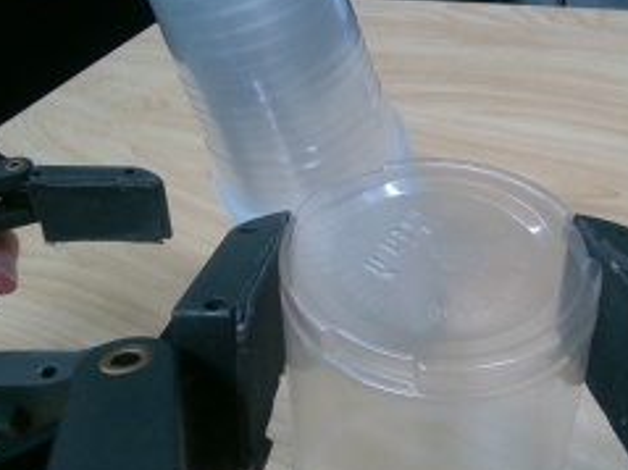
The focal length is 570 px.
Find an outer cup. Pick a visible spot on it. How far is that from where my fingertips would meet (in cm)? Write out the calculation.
Where the fingertips would meet: at (417, 266), depth ≈ 11.2 cm
Outer cup: at (440, 277), depth ≈ 9.1 cm
Forward = object depth - fingertip depth = 9.1 - 11.2 = -2.1 cm
Right of the fingertips ≈ 0.2 cm
Down from the fingertips ≈ 0.0 cm
Total distance = √(forward² + right² + down²) = √((-2.1)² + 0.2² + 0.0²) = 2.1 cm
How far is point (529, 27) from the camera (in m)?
0.417
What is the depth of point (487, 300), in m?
0.086
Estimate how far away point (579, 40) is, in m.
0.389
